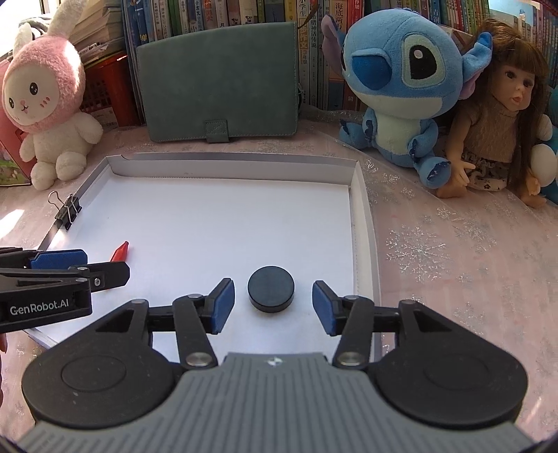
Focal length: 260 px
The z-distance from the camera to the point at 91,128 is 306 mm.
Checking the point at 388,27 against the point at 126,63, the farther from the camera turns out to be the point at 126,63.
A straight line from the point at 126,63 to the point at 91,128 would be 122 mm long.
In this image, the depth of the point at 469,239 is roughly 213 mm.
